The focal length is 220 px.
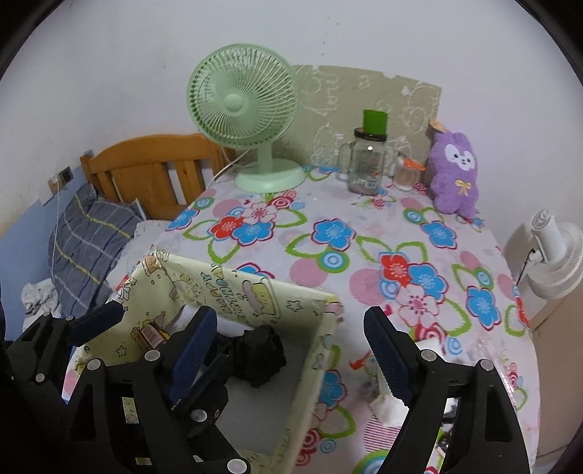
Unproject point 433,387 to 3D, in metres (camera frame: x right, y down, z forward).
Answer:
(0.048, 0.046, 0.053)

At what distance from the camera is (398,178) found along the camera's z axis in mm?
489

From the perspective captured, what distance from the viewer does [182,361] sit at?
7.4 cm

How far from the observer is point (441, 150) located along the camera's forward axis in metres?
0.40

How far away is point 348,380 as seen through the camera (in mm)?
202

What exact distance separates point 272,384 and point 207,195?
43.2cm

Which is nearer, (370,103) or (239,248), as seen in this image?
(239,248)

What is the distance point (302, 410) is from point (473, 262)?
1.291ft

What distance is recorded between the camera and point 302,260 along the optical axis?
13.10 inches

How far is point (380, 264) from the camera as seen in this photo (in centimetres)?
32.0

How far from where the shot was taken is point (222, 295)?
0.21 meters

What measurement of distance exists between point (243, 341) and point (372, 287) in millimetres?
186

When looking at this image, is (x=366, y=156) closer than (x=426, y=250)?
No

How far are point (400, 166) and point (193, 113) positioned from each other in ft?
1.55

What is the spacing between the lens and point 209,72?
28.3 centimetres

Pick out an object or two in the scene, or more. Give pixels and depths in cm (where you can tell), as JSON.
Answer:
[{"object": "green fan", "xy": [244, 106], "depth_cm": 31.9}, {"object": "glass jar", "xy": [366, 164]}, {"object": "purple plush", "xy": [455, 171], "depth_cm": 38.0}, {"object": "carton", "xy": [149, 334], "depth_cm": 18.1}]

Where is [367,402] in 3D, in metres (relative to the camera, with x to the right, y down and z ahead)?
(0.080, 0.156, 0.181)

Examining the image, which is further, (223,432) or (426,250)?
(426,250)
